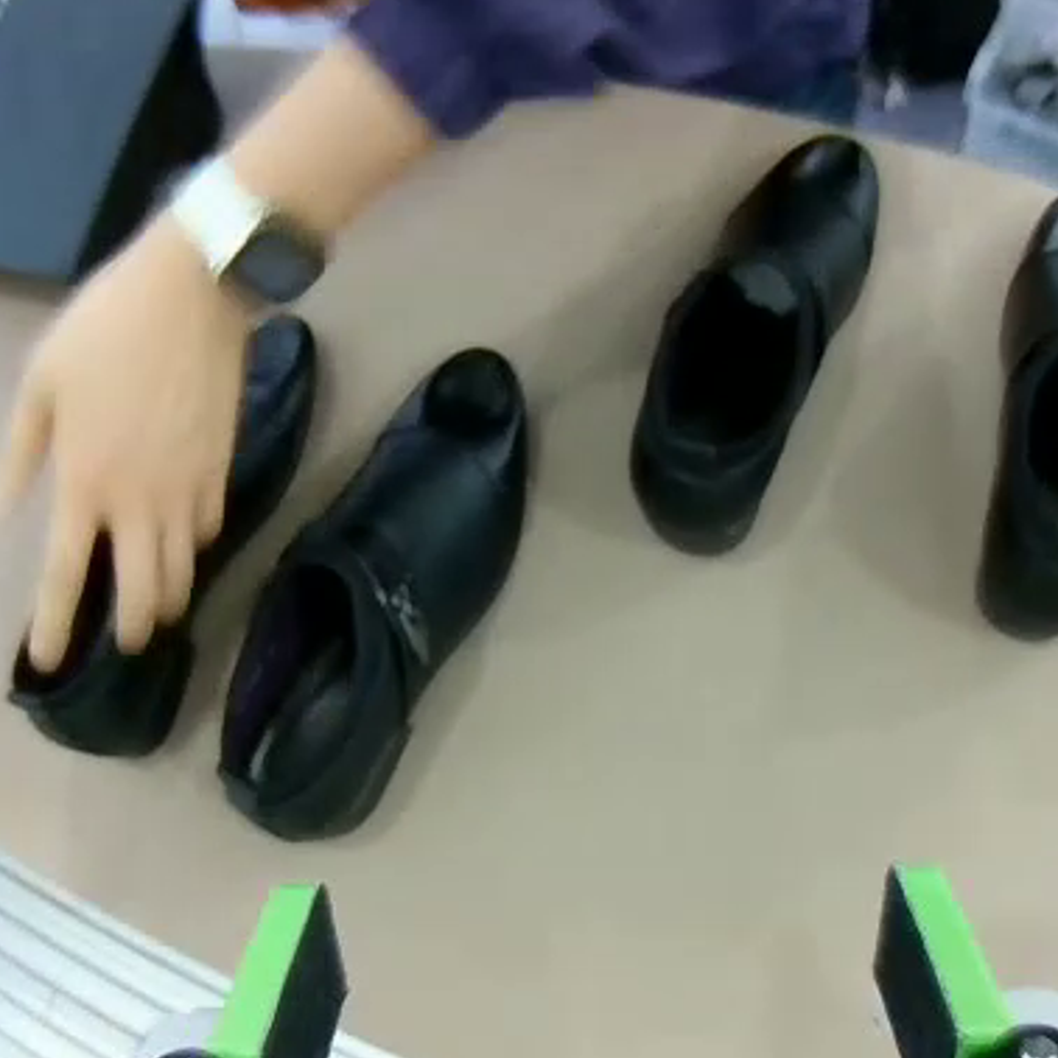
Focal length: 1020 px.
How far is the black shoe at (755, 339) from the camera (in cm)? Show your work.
Physical size ≈ 7.3 cm
Edges: (676, 302), (815, 367)
Apparent size = sqrt((815 - 676)^2 + (367 - 302)^2) = 153 px
Distance = focal length * physical size / apparent size = 1020 * 7.3 / 153 = 48.7 cm
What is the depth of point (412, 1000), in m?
0.483
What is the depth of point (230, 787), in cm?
42.9
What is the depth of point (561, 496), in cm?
54.4
